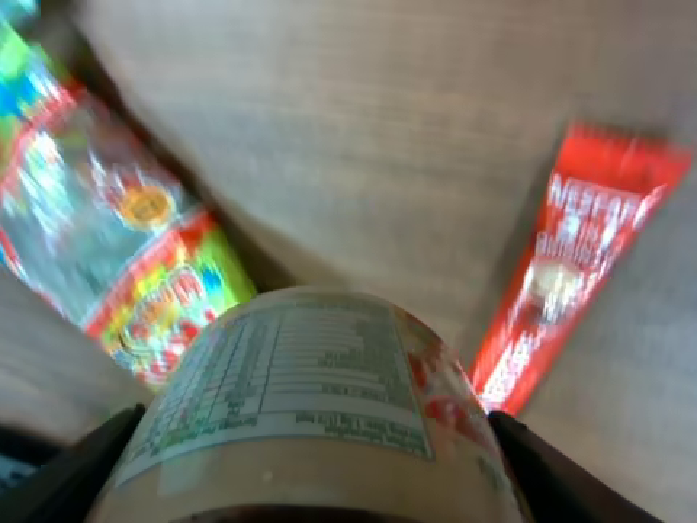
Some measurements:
Let me check the distance from the tub at (x=307, y=385) to pixel (x=183, y=381). Measure in cm. Tell me briefly.

2.5 cm

Of the two, the tub at (x=307, y=385) and pixel (x=485, y=243), which one is farther back? Answer in a sentence.

Pixel (x=485, y=243) is the farther one.

Please report the distance between the lens and pixel (x=625, y=485). Measure in cm. Tell me briefly.

Depth: 24.5 cm.

closer to camera: pixel (x=366, y=382) or pixel (x=436, y=288)? Tell me briefly.

pixel (x=366, y=382)

Estimate the distance from the camera to pixel (x=183, y=381). Measure in cm. Tell me briefly.

About 7.9 cm from the camera.

